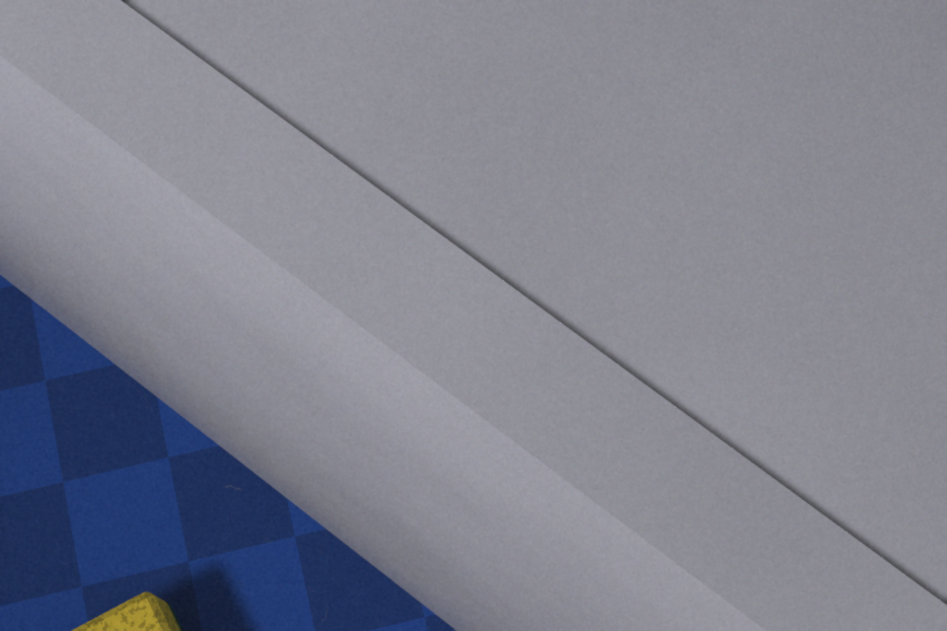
- The surface at x=609, y=628 or the surface at x=327, y=526: which one is farther away from the camera?
- the surface at x=327, y=526
- Looking at this photo, is the surface at x=517, y=49 or the surface at x=157, y=346 farther from where the picture was taken?
- the surface at x=157, y=346
- Give me the range from the camera to the surface at x=750, y=222.
- 207 mm
